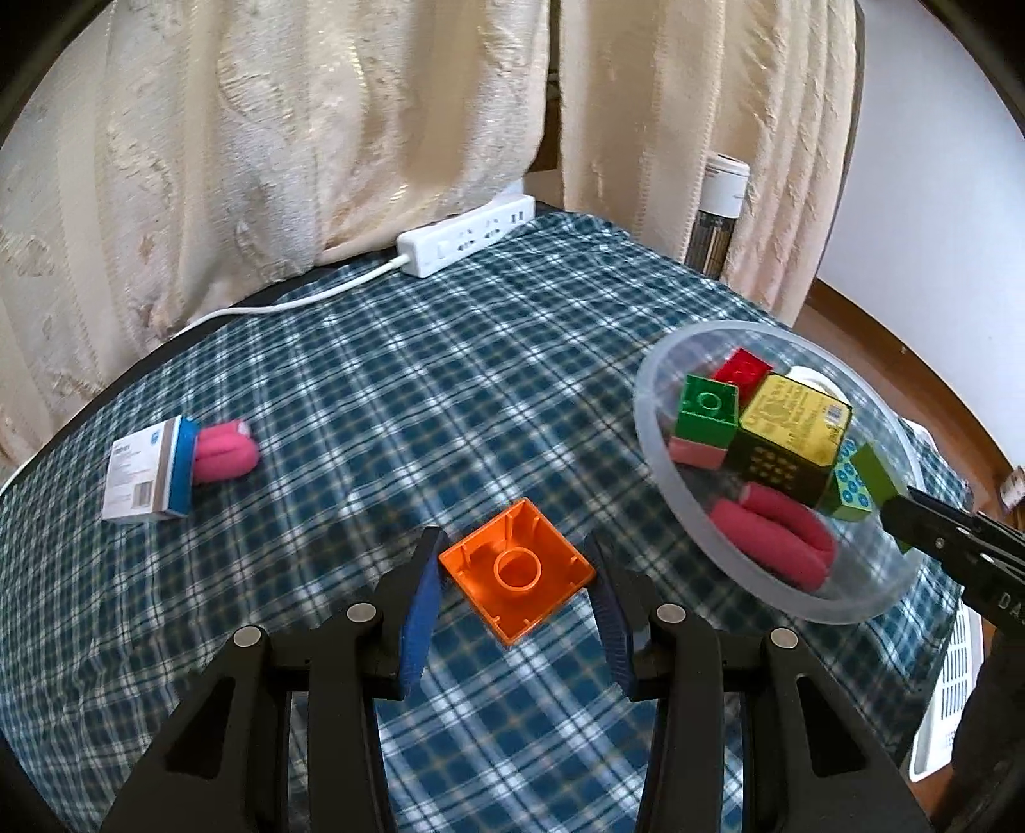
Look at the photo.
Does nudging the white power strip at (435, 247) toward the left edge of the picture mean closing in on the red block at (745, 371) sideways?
no
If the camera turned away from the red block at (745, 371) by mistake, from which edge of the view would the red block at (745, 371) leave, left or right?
right
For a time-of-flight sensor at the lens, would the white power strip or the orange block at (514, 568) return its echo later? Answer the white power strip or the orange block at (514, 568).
the white power strip
